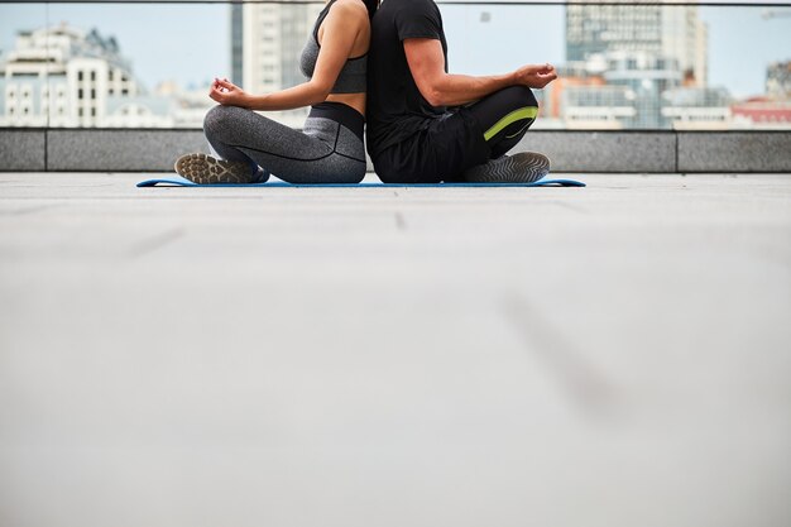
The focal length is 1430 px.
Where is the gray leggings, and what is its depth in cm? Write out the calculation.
Position in the image: (292, 145)
Edges: (204, 132), (364, 152)
Apparent size = sqrt((364 - 204)**2 + (152 - 132)**2) = 161 px
Actual size ~ 56.0 cm
Depth = focal length * actual size / apparent size = 1430 * 56.0 / 161 = 497.4 cm
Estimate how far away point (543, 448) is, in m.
2.30
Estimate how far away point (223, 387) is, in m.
2.40
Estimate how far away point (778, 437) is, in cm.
230.8
